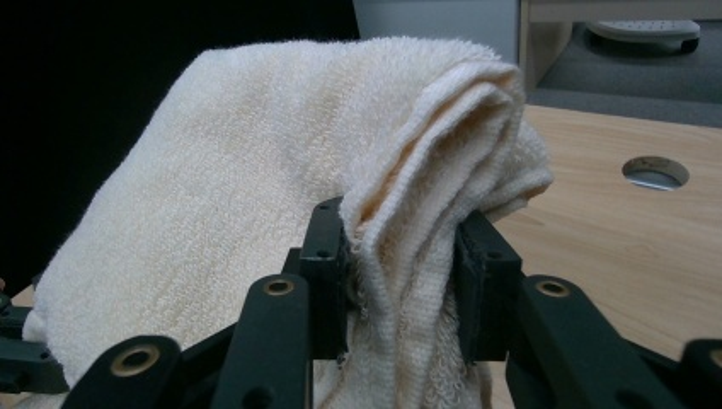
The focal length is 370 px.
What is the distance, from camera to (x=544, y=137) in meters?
0.417

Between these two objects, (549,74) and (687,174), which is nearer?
(687,174)

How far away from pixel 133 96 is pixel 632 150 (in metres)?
0.993

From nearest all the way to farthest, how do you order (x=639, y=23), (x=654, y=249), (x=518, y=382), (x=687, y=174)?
1. (x=518, y=382)
2. (x=654, y=249)
3. (x=687, y=174)
4. (x=639, y=23)

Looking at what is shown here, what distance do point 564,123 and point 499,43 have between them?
1.096 meters

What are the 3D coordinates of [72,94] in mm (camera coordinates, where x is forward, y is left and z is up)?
(792, 621, 240)

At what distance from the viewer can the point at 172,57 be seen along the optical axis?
0.931m

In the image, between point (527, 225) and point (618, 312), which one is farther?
point (527, 225)

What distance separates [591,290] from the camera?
0.276m

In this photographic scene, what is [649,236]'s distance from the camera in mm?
296

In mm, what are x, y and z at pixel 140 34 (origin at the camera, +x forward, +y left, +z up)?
(859, 513, 400)

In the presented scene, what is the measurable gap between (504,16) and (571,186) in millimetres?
1171

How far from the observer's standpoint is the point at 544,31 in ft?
4.609

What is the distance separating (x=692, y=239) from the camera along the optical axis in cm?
28.5

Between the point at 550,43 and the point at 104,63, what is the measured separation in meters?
1.553

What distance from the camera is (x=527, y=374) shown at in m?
0.068

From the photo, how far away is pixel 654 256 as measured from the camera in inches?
11.13
